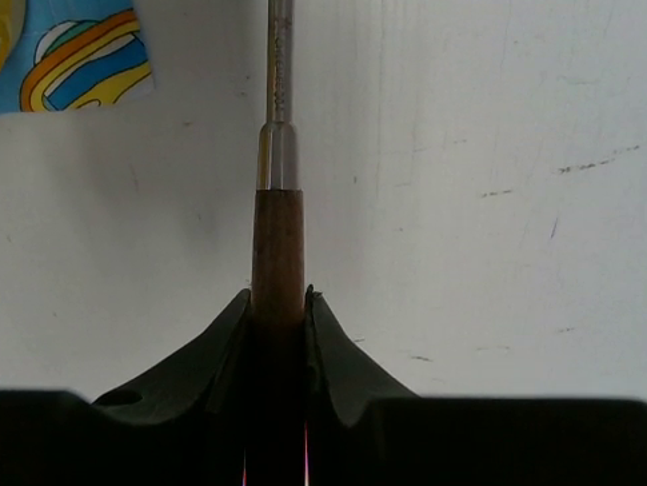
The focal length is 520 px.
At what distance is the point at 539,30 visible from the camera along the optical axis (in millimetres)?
181

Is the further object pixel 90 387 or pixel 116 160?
pixel 90 387

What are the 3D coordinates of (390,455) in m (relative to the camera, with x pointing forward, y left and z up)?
(0.032, -0.004, -0.013)

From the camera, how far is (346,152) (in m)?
0.201

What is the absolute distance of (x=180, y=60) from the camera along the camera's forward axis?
0.171 meters

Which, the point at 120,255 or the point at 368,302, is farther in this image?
the point at 368,302

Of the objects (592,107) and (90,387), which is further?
(90,387)

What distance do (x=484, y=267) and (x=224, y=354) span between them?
18.4 cm

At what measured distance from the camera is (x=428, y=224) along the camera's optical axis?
0.229 m

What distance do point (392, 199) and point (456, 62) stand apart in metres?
0.060

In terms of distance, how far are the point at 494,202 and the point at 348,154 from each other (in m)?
0.069

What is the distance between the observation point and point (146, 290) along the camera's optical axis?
0.232m

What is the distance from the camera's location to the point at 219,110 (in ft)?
0.602

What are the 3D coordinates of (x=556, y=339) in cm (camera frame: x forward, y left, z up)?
(29.1, -12.8, -5.3)

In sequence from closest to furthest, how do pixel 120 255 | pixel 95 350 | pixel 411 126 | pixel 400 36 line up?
pixel 400 36, pixel 411 126, pixel 120 255, pixel 95 350

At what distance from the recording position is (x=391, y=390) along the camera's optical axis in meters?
0.079

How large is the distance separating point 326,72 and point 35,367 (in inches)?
8.00

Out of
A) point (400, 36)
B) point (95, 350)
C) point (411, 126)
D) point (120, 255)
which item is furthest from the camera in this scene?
point (95, 350)

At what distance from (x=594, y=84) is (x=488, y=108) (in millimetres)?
40

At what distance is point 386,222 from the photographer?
0.737 feet

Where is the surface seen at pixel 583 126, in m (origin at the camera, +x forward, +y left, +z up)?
(0.207, -0.102, 0.046)

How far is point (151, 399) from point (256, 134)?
138 mm

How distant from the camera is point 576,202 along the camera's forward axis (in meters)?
0.231
